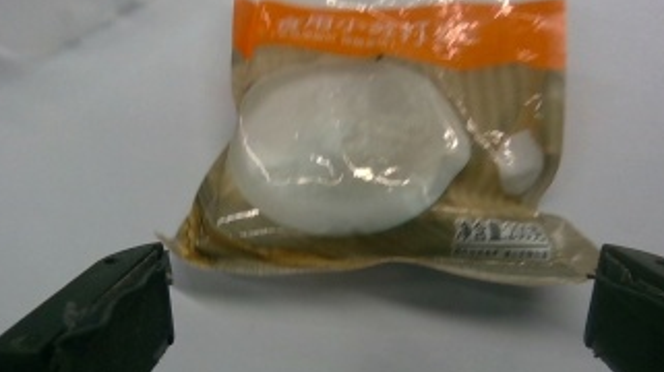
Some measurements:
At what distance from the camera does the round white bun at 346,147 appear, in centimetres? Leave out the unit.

16.0

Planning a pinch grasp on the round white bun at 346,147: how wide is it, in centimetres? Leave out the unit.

8.8

